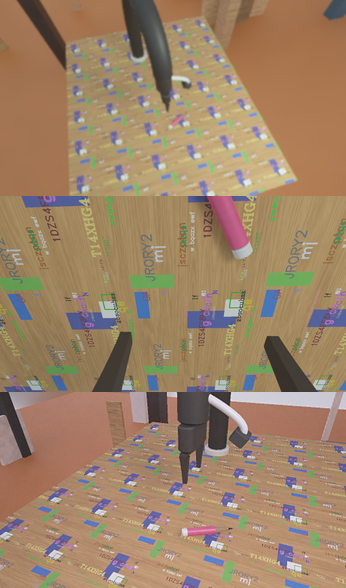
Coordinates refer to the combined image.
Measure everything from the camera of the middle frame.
<question>Pick the nearer of pixel (x=7, y=355) and the marker at (x=231, y=225).</question>
<answer>marker at (x=231, y=225)</answer>
<question>Is pixel (x=11, y=325) located more distant from the camera compared to pixel (x=136, y=223)?</question>
<answer>Yep</answer>
<question>Pixel (x=17, y=374): more than 20 centimetres from the lens or not?</question>
<answer>Yep</answer>
<question>From this vantage point, how far off is pixel (x=14, y=337), in cm?</question>
<answer>29.6</answer>
<question>Estimate depth: pixel (x=122, y=298). I need it in cm.</question>
<answer>25.7</answer>
